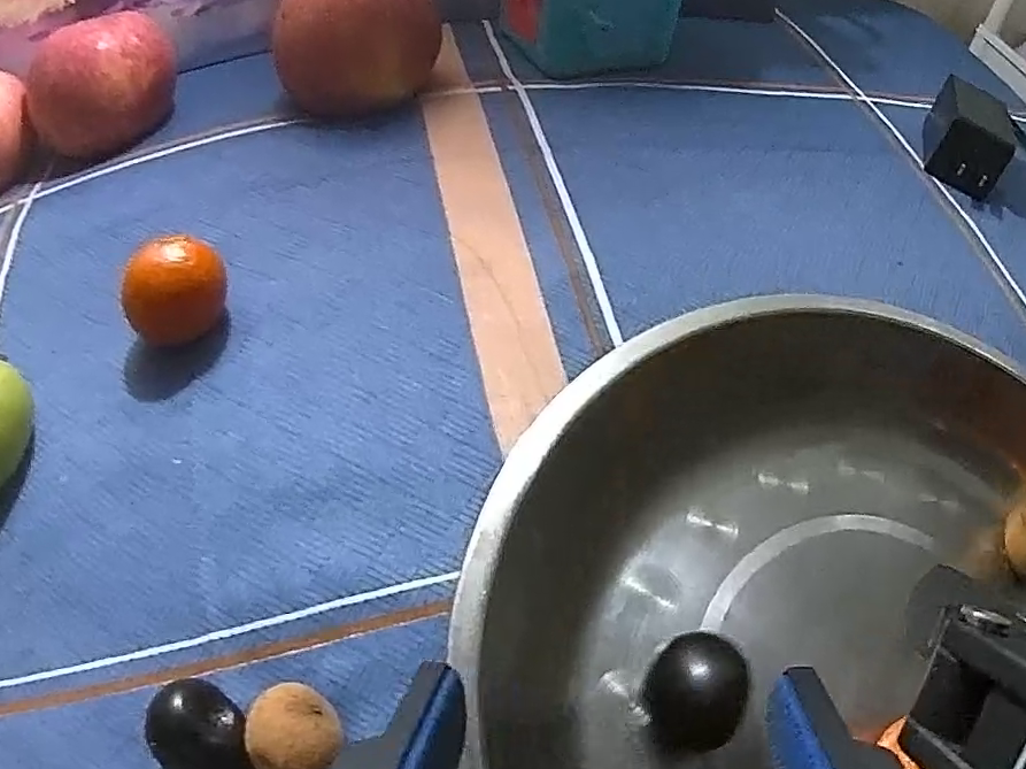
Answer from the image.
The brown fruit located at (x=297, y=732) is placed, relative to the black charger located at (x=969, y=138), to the left in this shot.
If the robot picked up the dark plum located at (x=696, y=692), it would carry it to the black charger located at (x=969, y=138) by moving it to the right in the frame.
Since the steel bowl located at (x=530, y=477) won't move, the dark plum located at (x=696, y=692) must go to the left in the image to meet it.
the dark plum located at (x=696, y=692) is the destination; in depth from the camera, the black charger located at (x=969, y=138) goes closer
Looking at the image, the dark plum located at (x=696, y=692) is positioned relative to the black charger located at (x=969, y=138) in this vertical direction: down.
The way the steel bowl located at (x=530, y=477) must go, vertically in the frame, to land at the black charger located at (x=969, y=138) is up.
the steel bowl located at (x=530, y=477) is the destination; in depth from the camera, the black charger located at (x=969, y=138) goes closer
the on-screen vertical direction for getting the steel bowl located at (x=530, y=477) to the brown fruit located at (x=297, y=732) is down
